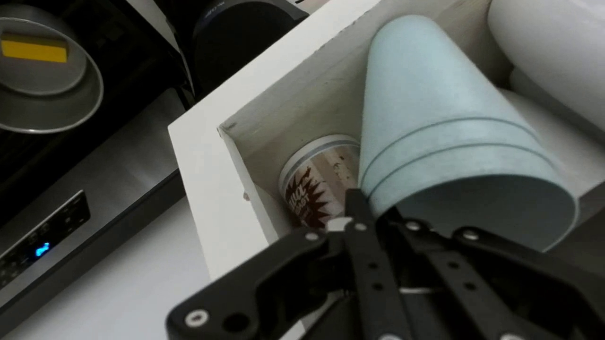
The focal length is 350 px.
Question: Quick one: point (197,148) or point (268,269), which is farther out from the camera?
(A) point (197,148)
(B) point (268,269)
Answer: (A)

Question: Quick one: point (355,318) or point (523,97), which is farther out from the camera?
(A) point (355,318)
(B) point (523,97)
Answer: (B)

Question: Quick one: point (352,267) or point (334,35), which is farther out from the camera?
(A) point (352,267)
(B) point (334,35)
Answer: (B)

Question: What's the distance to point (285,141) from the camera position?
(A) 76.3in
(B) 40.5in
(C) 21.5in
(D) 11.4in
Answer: (D)

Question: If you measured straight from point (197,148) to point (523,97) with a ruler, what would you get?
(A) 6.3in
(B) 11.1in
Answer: (B)

